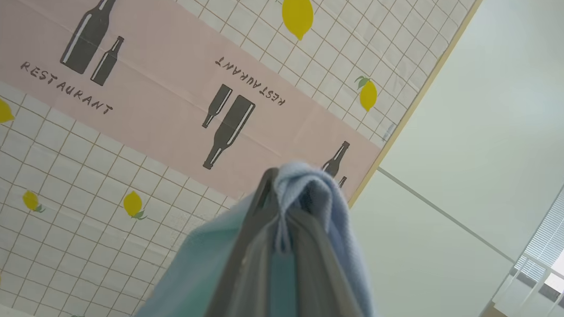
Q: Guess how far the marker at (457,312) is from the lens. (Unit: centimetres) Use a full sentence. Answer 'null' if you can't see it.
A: null
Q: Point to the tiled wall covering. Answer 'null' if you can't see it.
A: (66,198)
